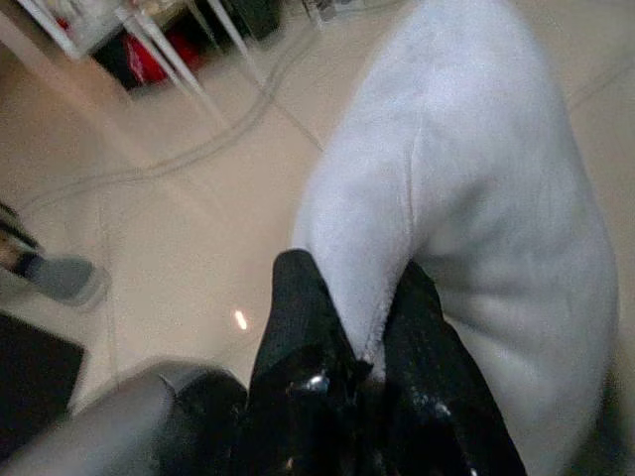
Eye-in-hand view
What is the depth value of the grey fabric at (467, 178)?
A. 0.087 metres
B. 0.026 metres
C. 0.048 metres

A

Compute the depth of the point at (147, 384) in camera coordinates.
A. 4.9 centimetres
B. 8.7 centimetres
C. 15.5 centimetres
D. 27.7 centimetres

D

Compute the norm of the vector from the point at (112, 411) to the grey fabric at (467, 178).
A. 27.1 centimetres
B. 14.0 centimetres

A

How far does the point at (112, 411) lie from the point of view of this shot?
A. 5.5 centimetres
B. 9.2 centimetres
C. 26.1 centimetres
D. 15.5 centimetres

C

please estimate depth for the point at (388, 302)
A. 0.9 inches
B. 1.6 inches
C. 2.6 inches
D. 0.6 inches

C

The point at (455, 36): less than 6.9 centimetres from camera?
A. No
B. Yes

A

